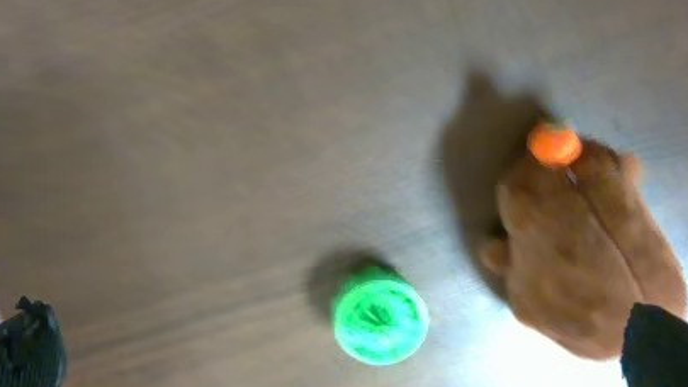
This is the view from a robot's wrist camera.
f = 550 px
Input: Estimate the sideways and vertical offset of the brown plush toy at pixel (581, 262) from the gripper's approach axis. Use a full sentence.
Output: In the end effector's frame, pointing the fingers straight at the brown plush toy at pixel (581, 262) calls for a shift of 4.7 inches to the right and 3.7 inches down.
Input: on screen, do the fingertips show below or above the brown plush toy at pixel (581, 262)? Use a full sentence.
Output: In the image, the fingertips are below the brown plush toy at pixel (581, 262).
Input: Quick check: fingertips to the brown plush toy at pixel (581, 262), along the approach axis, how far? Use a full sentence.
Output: For the fingertips to be even with the brown plush toy at pixel (581, 262), the arm must advance 5.7 inches.
